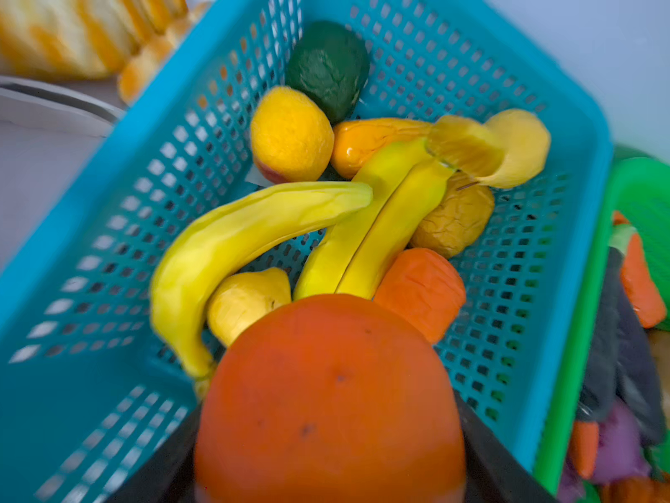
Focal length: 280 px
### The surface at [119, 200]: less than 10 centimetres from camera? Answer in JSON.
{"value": false}

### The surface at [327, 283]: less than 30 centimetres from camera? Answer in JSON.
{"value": true}

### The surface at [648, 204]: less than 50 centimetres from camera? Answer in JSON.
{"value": true}

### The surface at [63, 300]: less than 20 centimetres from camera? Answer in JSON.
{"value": true}

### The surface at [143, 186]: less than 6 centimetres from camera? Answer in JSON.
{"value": false}

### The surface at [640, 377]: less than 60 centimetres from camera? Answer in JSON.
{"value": true}

